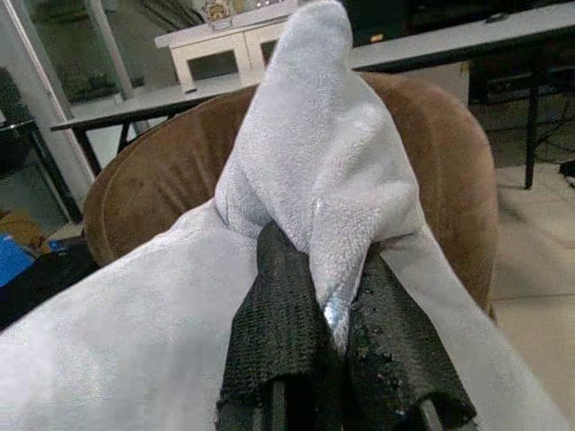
Taking depth into account, the point at column 314, row 77 and the point at column 218, row 315 are 2.7 inches apart.
The distance between the lens and the point at column 314, row 77 is 3.8 inches.
The range from the camera to the point at column 86, row 370 is 3.4 inches.
The distance between the lens and the point at column 326, row 329 is 2.5 inches.
The point at column 428, row 290 appears at a camera distance of 3.5 inches.
The distance between the camera and the point at column 203, row 273 comes out to 4.2 inches.
